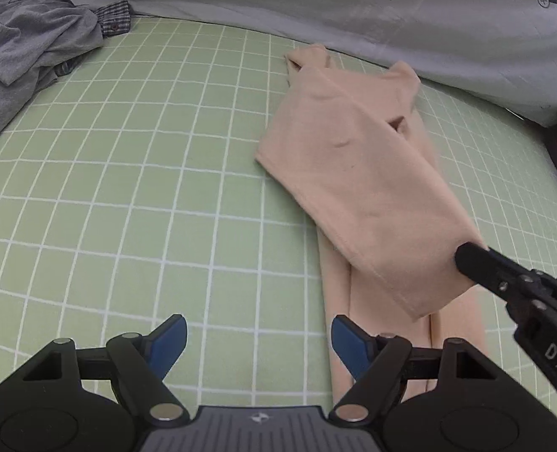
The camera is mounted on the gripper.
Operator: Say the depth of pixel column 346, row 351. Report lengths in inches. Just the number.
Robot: 5
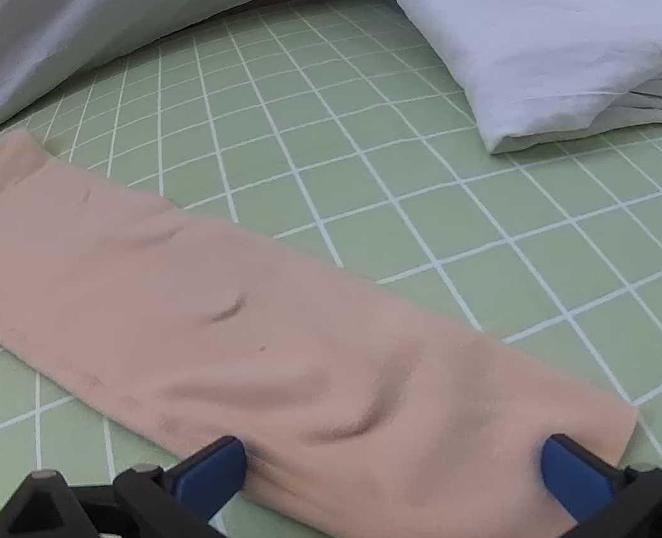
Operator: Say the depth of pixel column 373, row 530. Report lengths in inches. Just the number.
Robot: 5
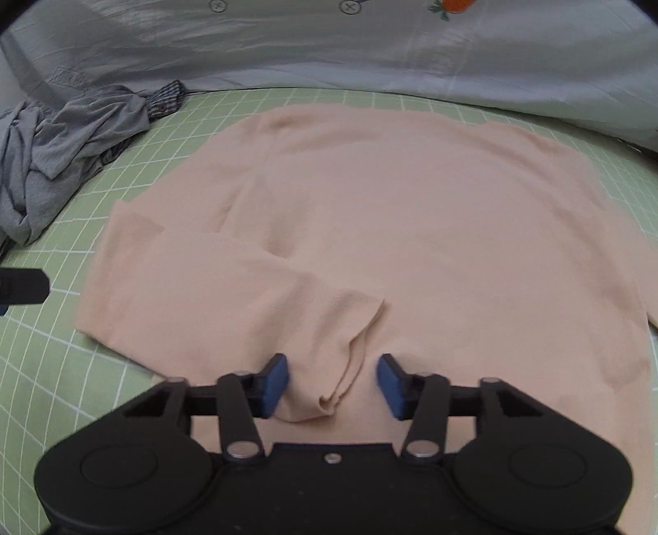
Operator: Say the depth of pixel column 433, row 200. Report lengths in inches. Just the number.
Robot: 9
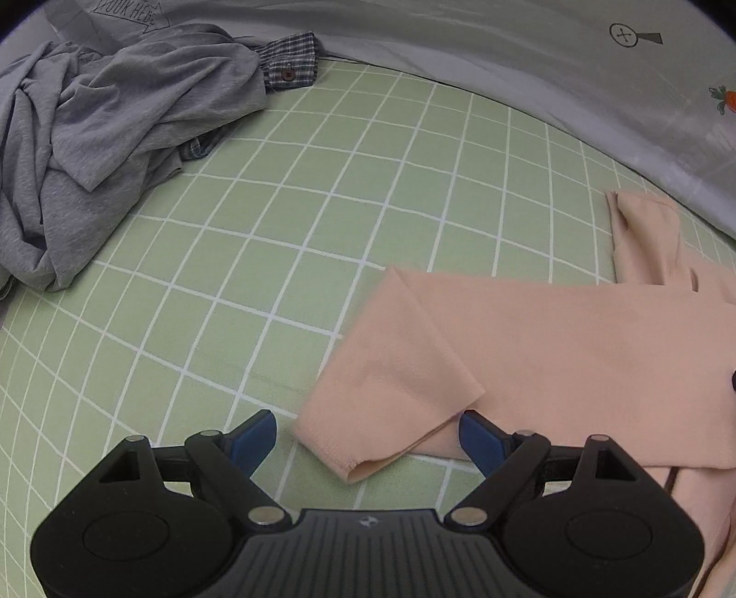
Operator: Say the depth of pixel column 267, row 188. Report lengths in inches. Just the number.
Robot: 9
